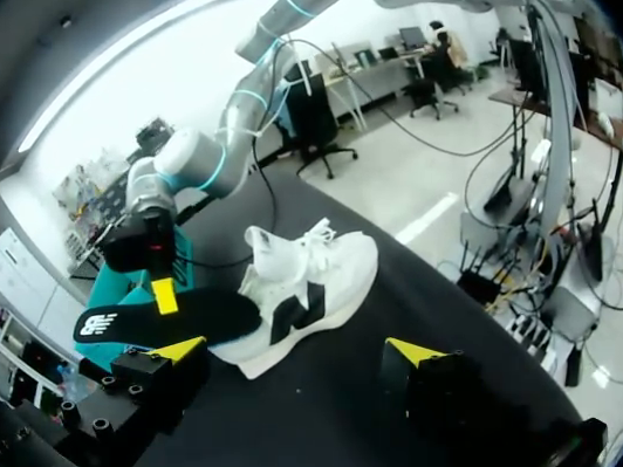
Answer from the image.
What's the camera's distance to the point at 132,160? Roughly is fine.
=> approx. 218 cm
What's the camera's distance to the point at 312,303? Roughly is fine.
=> approx. 32 cm
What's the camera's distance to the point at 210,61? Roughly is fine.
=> approx. 231 cm
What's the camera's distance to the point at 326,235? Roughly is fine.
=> approx. 36 cm
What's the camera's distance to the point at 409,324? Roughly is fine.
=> approx. 29 cm
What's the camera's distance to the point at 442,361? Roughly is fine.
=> approx. 7 cm
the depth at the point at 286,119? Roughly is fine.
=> approx. 211 cm
